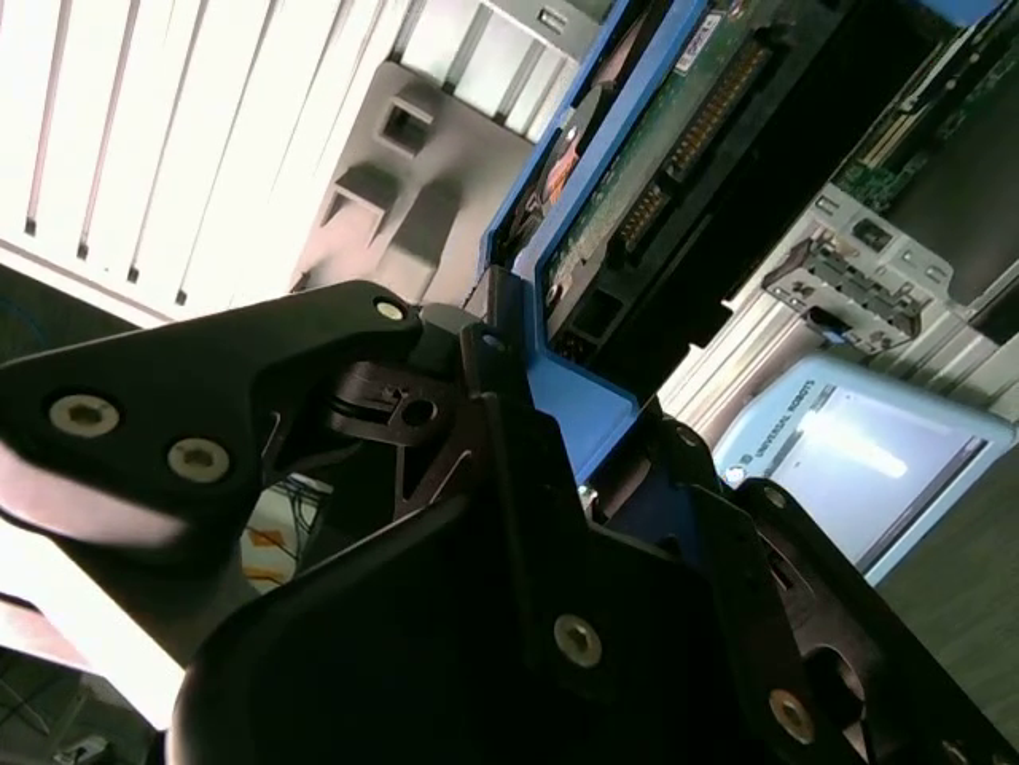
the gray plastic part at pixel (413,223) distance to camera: 0.38m
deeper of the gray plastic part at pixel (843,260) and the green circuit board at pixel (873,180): The green circuit board
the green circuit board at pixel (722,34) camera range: 0.11m
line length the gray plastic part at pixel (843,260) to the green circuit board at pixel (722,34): 0.28m
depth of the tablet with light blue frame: 0.54m
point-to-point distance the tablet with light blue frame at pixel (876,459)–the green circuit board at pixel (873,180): 0.24m
